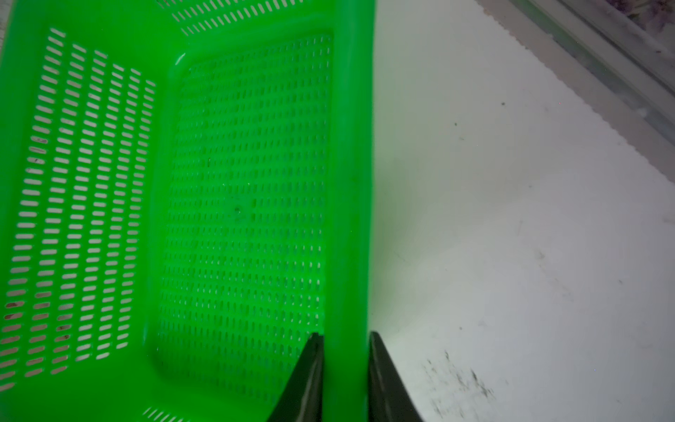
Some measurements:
Q: How far must the arm move sideways so the gripper is aligned with the green basket near (x=351, y=183)?
A: Looks like 0.3 centimetres to the right.
Q: If the hand keeps moving straight where it points, how far until the fingertips are level with the green basket near (x=351, y=183)?
A: 0.7 centimetres.
Q: For alignment with the green basket near (x=351, y=183), how much vertical motion in the tool frame does the gripper need?
A: Move 6.2 centimetres up.
